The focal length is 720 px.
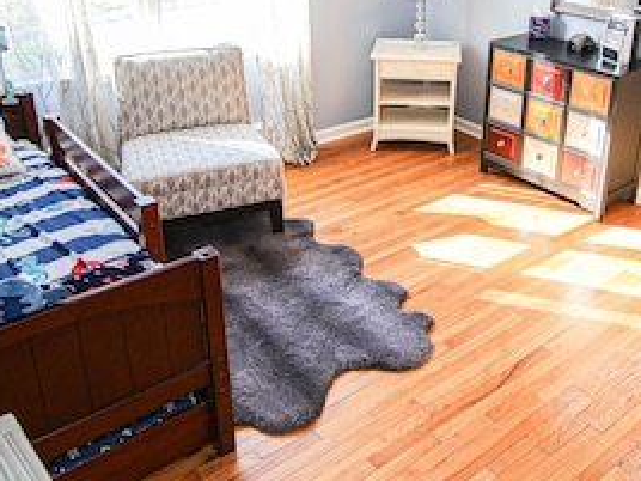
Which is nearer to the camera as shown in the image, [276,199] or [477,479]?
[477,479]

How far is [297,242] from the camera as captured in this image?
13.1 ft

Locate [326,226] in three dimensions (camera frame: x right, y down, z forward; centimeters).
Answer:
(5, -9, 418)

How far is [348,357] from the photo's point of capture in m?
3.16

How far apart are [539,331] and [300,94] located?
234cm

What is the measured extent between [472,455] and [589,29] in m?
2.78

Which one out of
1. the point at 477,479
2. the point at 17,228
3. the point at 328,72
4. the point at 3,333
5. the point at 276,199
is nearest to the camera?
the point at 3,333

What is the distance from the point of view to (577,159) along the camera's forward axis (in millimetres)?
4122

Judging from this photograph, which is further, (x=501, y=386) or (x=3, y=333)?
(x=501, y=386)

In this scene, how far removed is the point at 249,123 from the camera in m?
4.34

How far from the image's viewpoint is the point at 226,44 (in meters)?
4.42

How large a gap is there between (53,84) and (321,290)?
183cm

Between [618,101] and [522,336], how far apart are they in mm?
1518

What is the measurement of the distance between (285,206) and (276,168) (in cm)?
54

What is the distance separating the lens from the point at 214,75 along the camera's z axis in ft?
13.7

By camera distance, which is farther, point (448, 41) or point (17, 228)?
point (448, 41)

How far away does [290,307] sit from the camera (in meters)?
3.48

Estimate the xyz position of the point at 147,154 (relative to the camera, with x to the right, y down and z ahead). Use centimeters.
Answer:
(-88, -47, 392)

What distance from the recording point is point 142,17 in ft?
14.0

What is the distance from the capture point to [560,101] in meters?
4.09

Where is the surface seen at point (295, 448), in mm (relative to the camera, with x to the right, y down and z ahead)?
(-69, 740, 2781)

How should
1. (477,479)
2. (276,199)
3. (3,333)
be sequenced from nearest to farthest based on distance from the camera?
(3,333) < (477,479) < (276,199)

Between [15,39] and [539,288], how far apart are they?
2.93 metres
